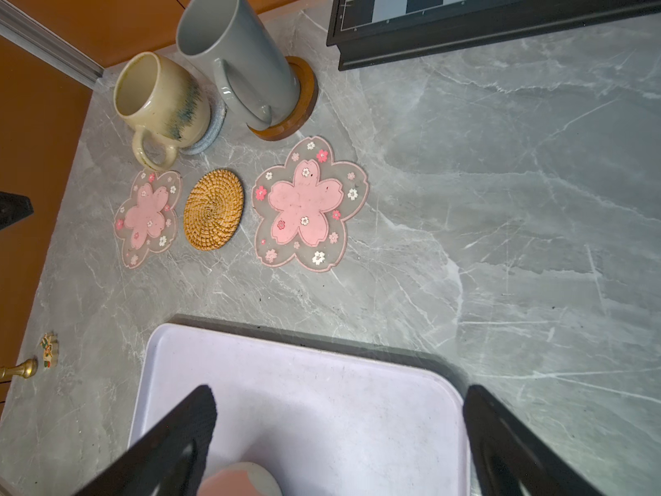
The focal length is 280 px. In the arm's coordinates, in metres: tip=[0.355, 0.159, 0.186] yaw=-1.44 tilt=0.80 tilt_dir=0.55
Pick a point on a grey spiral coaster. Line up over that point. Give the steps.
Grey spiral coaster: at (217, 110)
Where the gripper would land: (415, 349)
Offset right in the picture ~ -0.270 m
Offset up in the picture ~ 0.303 m
Picture right, in the arm's axes = (cos(yaw), sin(yaw)) = (cos(-1.44), sin(-1.44)) = (0.130, -0.991)
Picture up, in the arm's axes = (-sin(yaw), cos(yaw)) = (0.991, 0.130)
Move = offset right * picture right + offset up * picture up = -0.270 * (0.130, -0.991) + 0.303 * (0.991, 0.130) = (0.265, 0.307) m
Goal = tip + move = (0.355, 0.159) + (0.265, 0.307) = (0.620, 0.466) m
Length of the move = sqrt(0.265**2 + 0.307**2) = 0.406 m
Already lined up (within 0.02 m)? 0.406 >= 0.02, so no
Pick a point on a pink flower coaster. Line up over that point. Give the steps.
Pink flower coaster: at (310, 193)
Where the gripper would land: (415, 349)
Offset right in the picture ~ -0.110 m
Offset up in the picture ~ 0.156 m
Picture right, in the arm's axes = (cos(yaw), sin(yaw)) = (cos(-1.44), sin(-1.44)) = (0.130, -0.991)
Picture up, in the arm's axes = (-sin(yaw), cos(yaw)) = (0.991, 0.130)
Move = offset right * picture right + offset up * picture up = -0.110 * (0.130, -0.991) + 0.156 * (0.991, 0.130) = (0.140, 0.129) m
Goal = tip + move = (0.355, 0.159) + (0.140, 0.129) = (0.495, 0.288) m
Length of the move = sqrt(0.140**2 + 0.129**2) = 0.190 m
Already lined up (within 0.02 m)? 0.190 >= 0.02, so no
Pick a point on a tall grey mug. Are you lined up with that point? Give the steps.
Tall grey mug: at (225, 42)
Where the gripper would land: (415, 349)
Offset right in the picture ~ -0.136 m
Offset up in the picture ~ 0.250 m
Picture right, in the arm's axes = (cos(yaw), sin(yaw)) = (cos(-1.44), sin(-1.44)) = (0.130, -0.991)
Picture up, in the arm's axes = (-sin(yaw), cos(yaw)) = (0.991, 0.130)
Move = offset right * picture right + offset up * picture up = -0.136 * (0.130, -0.991) + 0.250 * (0.991, 0.130) = (0.230, 0.167) m
Goal = tip + move = (0.355, 0.159) + (0.230, 0.167) = (0.585, 0.326) m
Length of the move = sqrt(0.230**2 + 0.167**2) = 0.284 m
Lined up (within 0.02 m)? 0.284 >= 0.02, so no
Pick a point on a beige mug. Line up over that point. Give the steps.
Beige mug: at (162, 104)
Where the gripper would land: (415, 349)
Offset right in the picture ~ -0.270 m
Offset up in the picture ~ 0.256 m
Picture right, in the arm's axes = (cos(yaw), sin(yaw)) = (cos(-1.44), sin(-1.44)) = (0.130, -0.991)
Picture up, in the arm's axes = (-sin(yaw), cos(yaw)) = (0.991, 0.130)
Move = offset right * picture right + offset up * picture up = -0.270 * (0.130, -0.991) + 0.256 * (0.991, 0.130) = (0.219, 0.301) m
Goal = tip + move = (0.355, 0.159) + (0.219, 0.301) = (0.574, 0.460) m
Length of the move = sqrt(0.219**2 + 0.301**2) = 0.372 m
Already lined up (within 0.02 m)? 0.372 >= 0.02, so no
